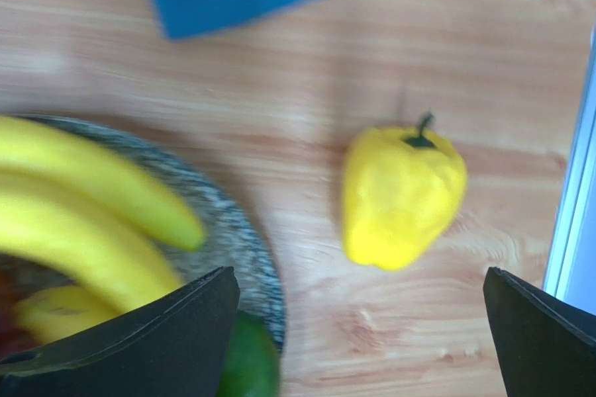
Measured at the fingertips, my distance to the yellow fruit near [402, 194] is 4 inches.
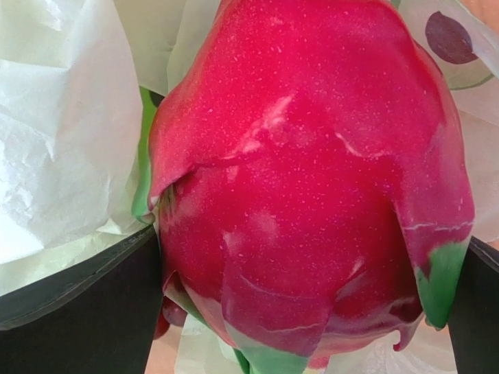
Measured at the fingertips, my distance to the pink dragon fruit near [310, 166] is 2 inches.
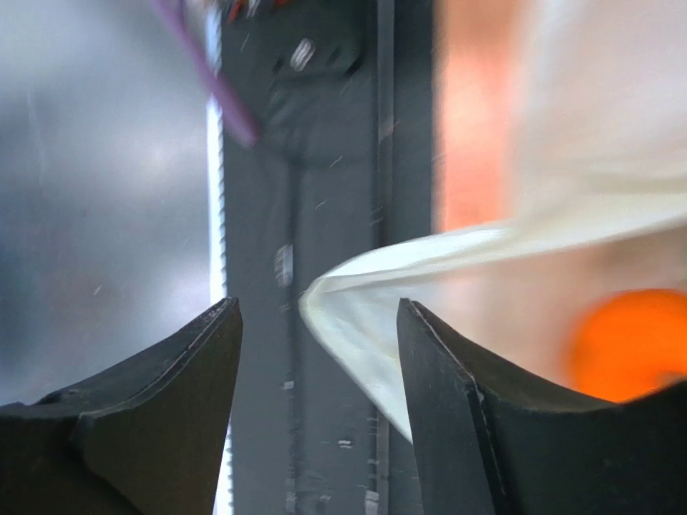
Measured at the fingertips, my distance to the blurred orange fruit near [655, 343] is 7 inches.
